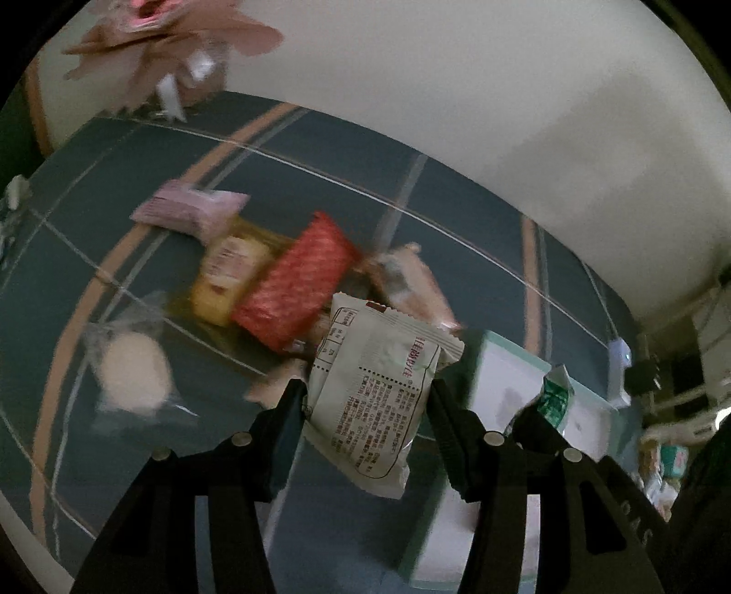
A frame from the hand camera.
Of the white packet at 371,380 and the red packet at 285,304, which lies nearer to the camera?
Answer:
The white packet.
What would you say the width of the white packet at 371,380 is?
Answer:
0.049 m.
